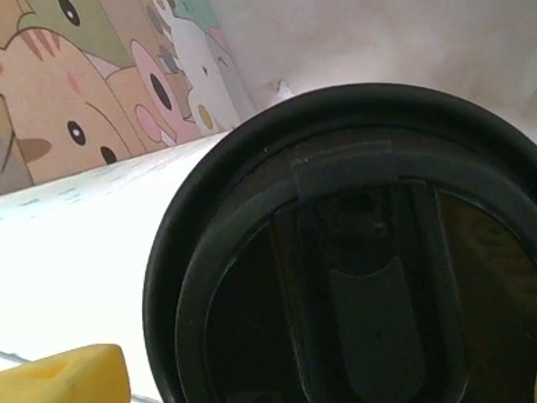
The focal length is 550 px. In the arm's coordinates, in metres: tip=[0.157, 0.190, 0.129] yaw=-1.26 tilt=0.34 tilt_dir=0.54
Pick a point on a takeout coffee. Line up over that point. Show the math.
Takeout coffee: pixel (372, 298)
Going straight down, the gripper lands at: (336, 353)
Offset right in the picture ≈ 0.007 m
Offset up in the picture ≈ 0.011 m
Picture right, in the arm's axes = (cos(yaw), sin(yaw)) = (cos(-1.26), sin(-1.26)) = (0.306, -0.952)
Picture up, in the arm's axes = (-sin(yaw), cos(yaw)) = (0.952, 0.306)
Move = offset right · picture right + offset up · picture up = 0.007 · (0.306, -0.952) + 0.011 · (0.952, 0.306) = (0.013, -0.003) m
New position = tip + move = (0.157, 0.190) + (0.013, -0.003) = (0.170, 0.187) m
Distance to move = √(0.013² + (-0.003)²) = 0.013 m
Lined up before the move (within 0.02 m)? 0.013 < 0.02, so yes
